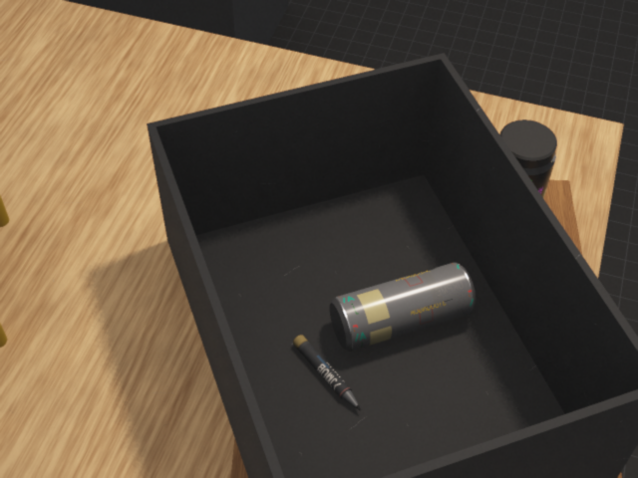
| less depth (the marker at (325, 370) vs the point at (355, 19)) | the marker at (325, 370) |
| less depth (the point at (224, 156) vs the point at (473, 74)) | the point at (224, 156) |
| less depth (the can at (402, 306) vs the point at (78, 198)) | the can at (402, 306) |
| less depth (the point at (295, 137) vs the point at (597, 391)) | the point at (597, 391) |
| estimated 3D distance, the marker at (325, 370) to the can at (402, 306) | 9.4 cm |
